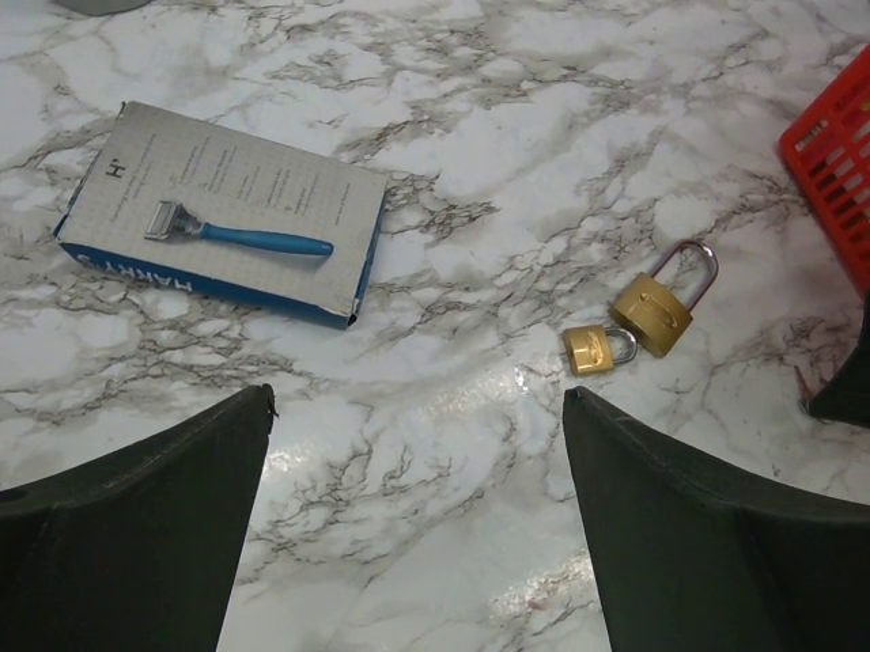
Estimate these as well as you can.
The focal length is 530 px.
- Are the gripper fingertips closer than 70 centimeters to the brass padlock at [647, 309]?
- yep
